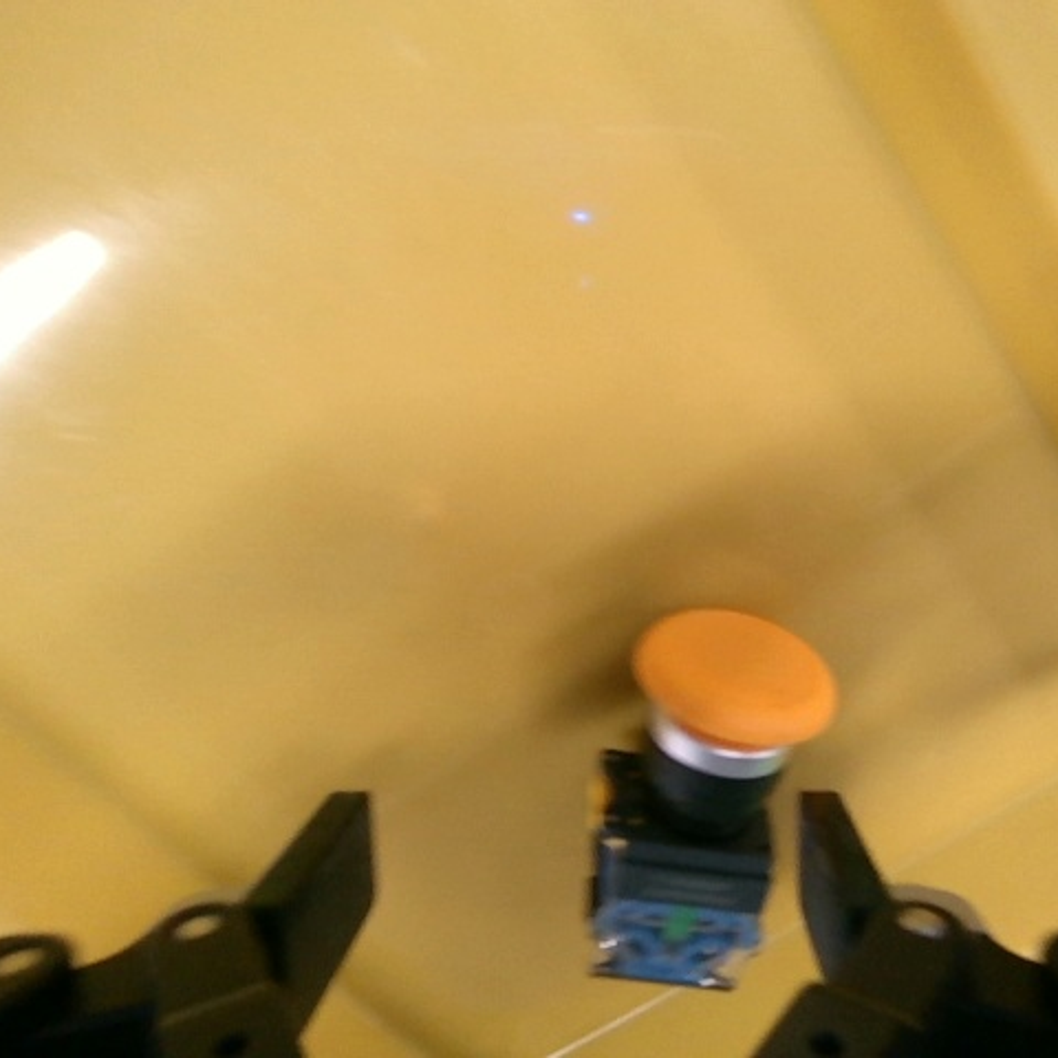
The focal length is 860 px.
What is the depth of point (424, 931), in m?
0.215
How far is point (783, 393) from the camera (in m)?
0.166
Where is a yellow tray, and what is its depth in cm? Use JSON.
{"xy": [508, 331], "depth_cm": 16.0}
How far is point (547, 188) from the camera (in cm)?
15.1
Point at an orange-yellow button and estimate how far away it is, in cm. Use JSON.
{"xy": [728, 673], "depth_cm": 16.3}
